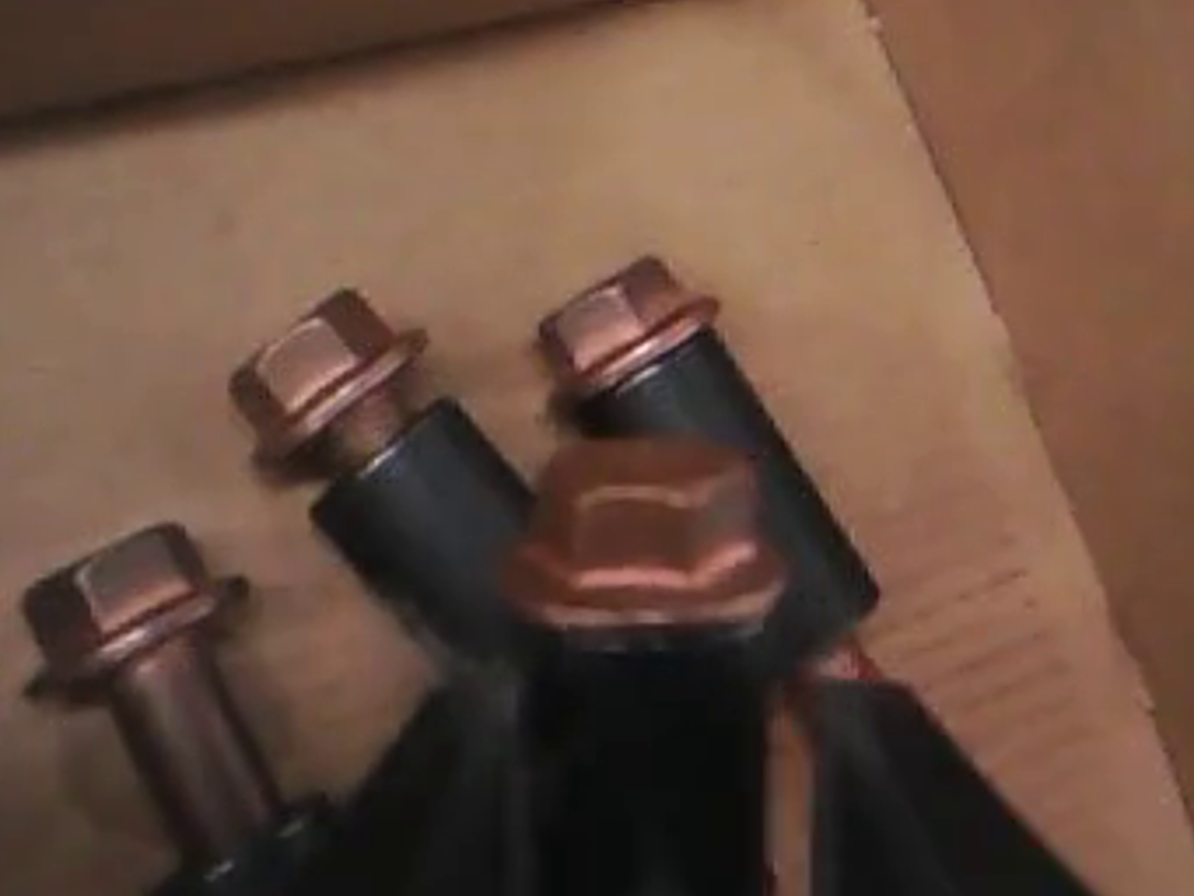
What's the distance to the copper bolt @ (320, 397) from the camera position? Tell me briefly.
0.170 m or so.
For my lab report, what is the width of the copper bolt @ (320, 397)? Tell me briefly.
About 0.019 m across.
